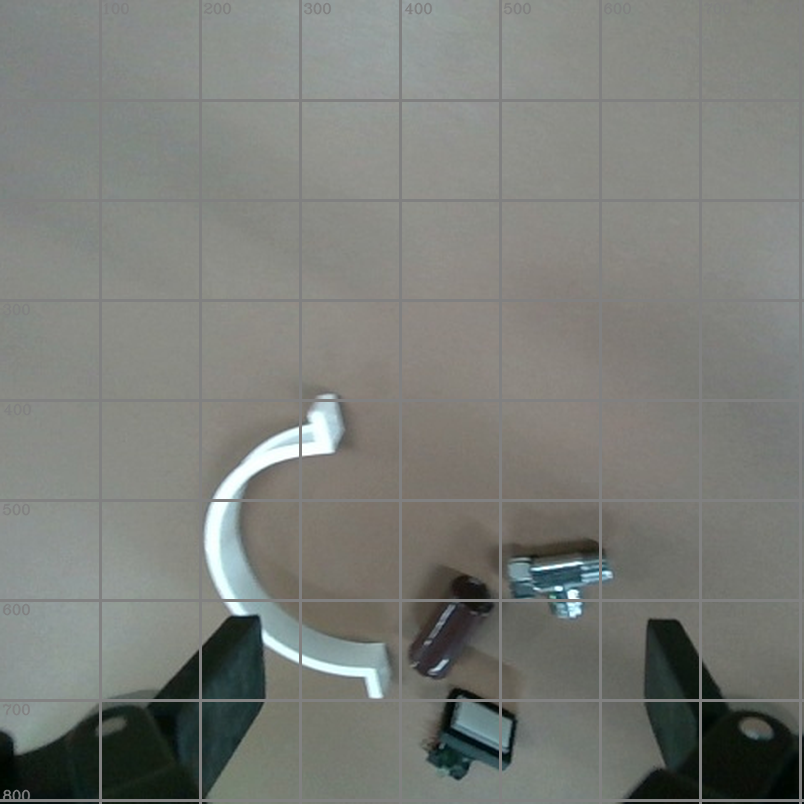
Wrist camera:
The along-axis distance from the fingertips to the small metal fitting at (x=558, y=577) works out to 204 millimeters.
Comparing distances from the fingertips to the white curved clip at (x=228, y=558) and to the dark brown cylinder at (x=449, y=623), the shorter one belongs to the dark brown cylinder.
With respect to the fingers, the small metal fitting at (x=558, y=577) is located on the right.
